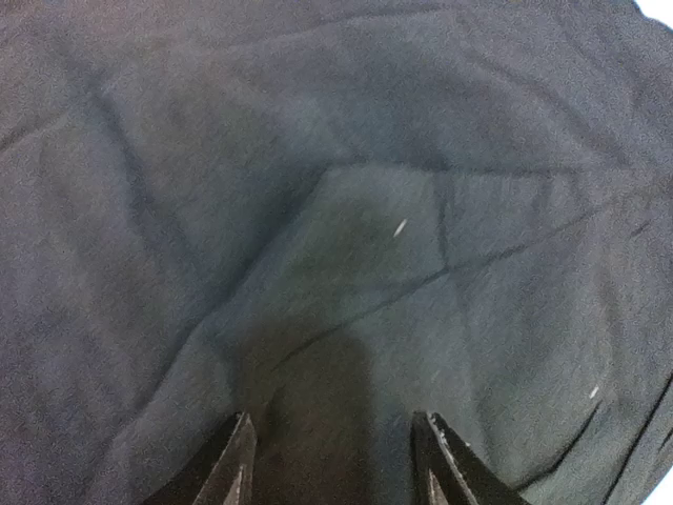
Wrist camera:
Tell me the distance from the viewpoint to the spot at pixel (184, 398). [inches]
3.9 in
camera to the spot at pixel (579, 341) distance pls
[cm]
11.8 cm
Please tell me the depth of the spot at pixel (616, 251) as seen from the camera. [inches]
5.1 in
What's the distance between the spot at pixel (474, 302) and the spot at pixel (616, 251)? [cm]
8.4 cm
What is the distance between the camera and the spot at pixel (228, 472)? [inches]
2.8 in
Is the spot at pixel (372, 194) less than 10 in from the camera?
yes
